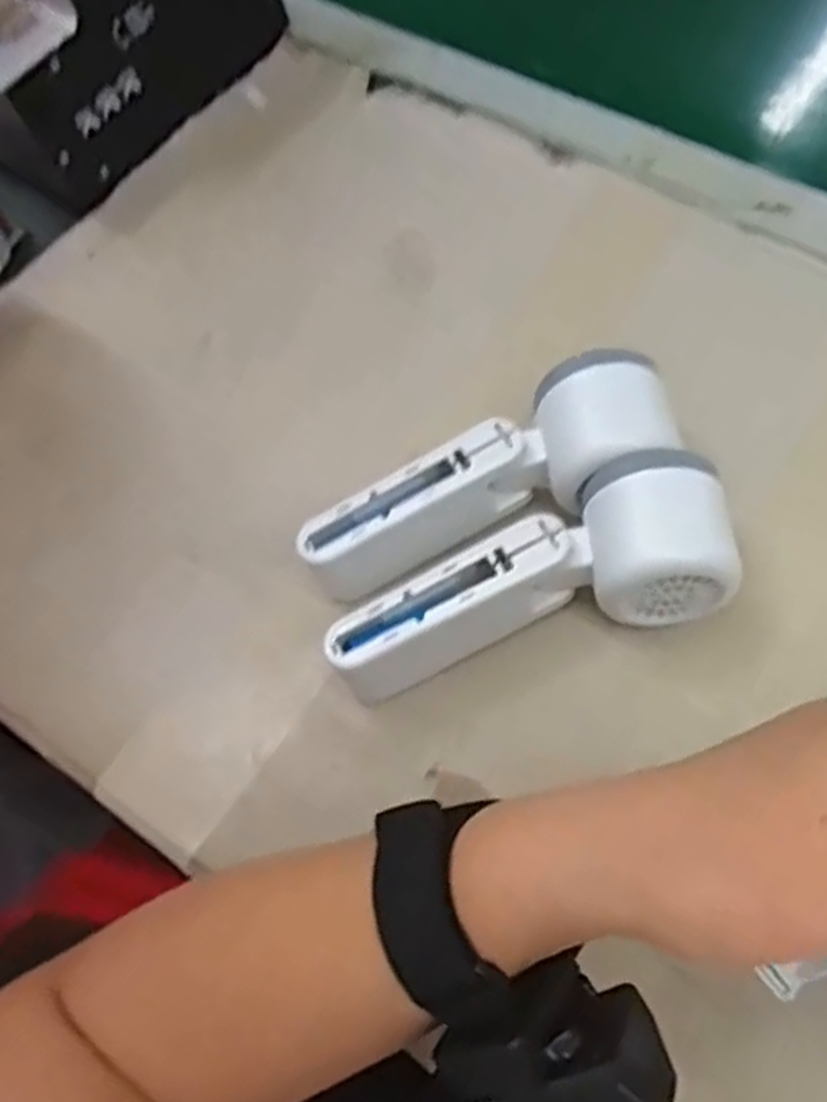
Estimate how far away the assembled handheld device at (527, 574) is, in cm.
36.0
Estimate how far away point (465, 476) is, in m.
0.355
